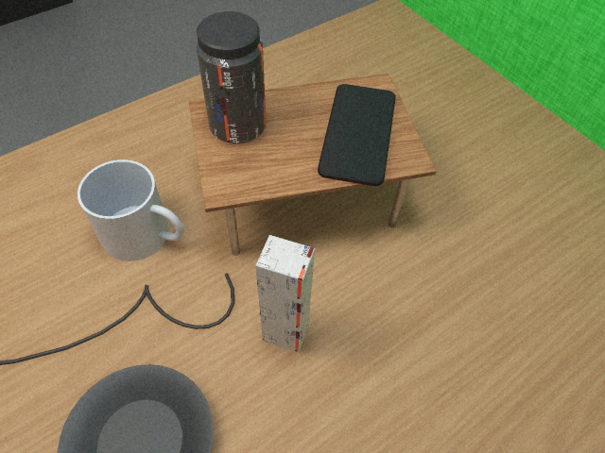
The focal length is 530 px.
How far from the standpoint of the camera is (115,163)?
0.66 m

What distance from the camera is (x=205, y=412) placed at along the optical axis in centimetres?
56.0

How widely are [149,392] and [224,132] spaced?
304mm

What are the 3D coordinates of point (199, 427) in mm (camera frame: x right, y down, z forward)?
(-108, 211, 556)

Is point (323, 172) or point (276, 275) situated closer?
point (276, 275)

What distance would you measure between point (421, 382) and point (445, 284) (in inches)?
5.36

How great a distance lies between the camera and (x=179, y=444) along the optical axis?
0.56m

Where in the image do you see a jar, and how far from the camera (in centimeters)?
(233, 75), 54.7 centimeters

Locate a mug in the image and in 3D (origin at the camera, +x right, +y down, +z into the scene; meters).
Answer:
(120, 197), at (-0.243, -0.039, 0.708)

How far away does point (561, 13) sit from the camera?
772mm

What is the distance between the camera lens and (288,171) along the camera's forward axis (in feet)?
2.01

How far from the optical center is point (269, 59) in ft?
3.03

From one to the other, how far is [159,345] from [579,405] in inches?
19.03

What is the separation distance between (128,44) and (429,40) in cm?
132.5

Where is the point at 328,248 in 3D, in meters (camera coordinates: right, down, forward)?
(0.035, 0.030, 0.704)

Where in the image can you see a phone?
(357,135)

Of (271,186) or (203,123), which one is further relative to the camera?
(203,123)

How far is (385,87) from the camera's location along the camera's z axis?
702 millimetres

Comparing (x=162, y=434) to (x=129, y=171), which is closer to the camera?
(x=162, y=434)

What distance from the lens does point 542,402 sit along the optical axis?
594 millimetres
